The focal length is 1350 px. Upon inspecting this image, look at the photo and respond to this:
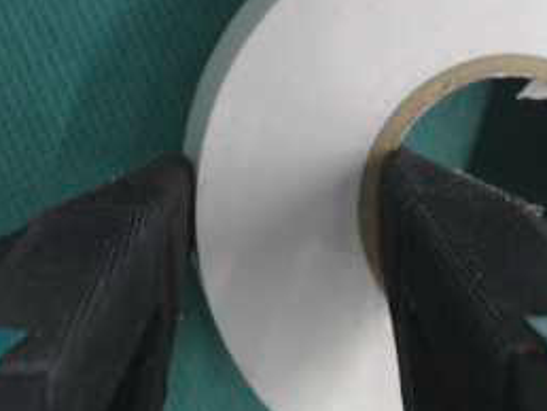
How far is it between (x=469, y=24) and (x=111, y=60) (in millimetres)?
45

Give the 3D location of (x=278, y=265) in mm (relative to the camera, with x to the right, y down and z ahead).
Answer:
(1, 7, 155)

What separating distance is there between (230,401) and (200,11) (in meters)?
0.05

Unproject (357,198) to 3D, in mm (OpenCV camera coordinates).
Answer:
(10, -1, 155)

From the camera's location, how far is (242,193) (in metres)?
0.15

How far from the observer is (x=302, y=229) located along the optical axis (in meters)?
0.15

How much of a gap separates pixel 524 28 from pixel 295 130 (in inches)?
1.14

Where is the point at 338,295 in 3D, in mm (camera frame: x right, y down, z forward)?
(7, 10, 158)

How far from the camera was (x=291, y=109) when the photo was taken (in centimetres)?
15.2

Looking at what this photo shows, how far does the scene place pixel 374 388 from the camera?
16.1 cm

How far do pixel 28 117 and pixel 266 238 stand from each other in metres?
0.04

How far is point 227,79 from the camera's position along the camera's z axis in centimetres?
15.0

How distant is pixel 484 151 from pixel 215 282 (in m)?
0.05

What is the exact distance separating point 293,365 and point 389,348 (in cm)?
1.2

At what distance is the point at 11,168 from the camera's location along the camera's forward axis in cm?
16.9

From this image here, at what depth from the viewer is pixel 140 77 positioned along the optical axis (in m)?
0.17

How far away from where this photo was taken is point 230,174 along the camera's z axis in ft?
0.50

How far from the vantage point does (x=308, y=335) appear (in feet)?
0.52
